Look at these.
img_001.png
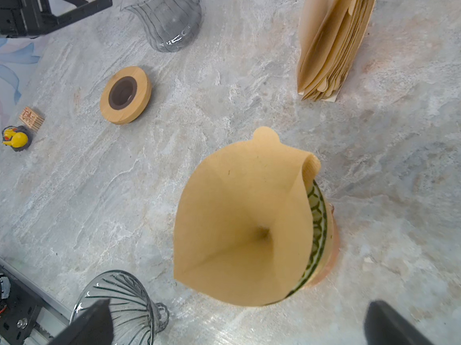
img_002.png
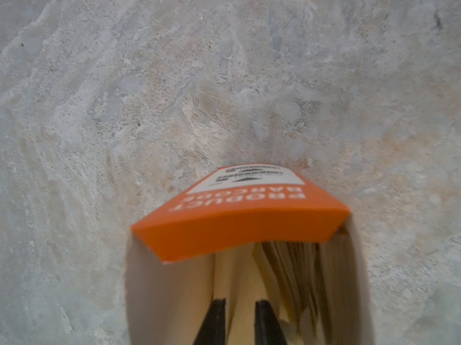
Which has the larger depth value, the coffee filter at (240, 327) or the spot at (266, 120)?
the spot at (266, 120)
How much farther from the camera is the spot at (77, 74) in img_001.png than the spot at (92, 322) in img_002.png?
35.4 centimeters
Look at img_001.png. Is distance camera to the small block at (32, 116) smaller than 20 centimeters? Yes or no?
no
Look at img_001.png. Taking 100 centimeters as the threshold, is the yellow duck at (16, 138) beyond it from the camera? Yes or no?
no
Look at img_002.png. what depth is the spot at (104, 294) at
21.9 centimeters
